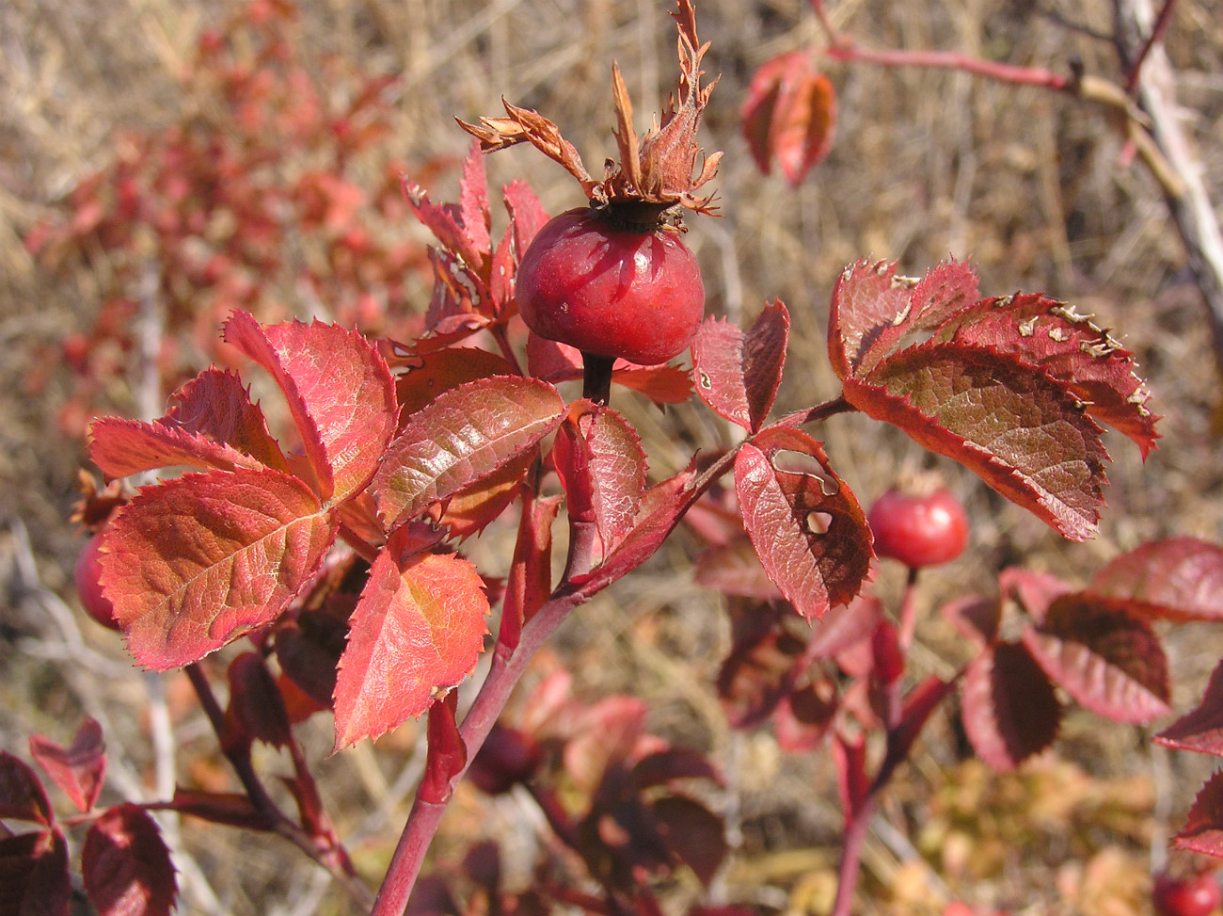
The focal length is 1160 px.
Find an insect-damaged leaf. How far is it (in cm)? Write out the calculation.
Pixel: (995, 426)
Edge pixels: (881, 362), (1101, 488)
Size in pixels = sqrt((1101 - 881)**2 + (488 - 362)**2) = 254 px
Real size ~ 2.2 cm
Depth = focal length * real size / size in pixels = 1160 * 2.2 / 254 = 10.0 cm
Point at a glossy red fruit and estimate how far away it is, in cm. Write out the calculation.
Pixel: (611, 289)
Edge pixels: (521, 263), (702, 316)
Size in pixels = sqrt((702 - 521)**2 + (316 - 263)**2) = 189 px
Real size ~ 1.6 cm
Depth = focal length * real size / size in pixels = 1160 * 1.6 / 189 = 9.8 cm
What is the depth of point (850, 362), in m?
0.109
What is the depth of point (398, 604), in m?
0.099
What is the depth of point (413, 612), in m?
0.099
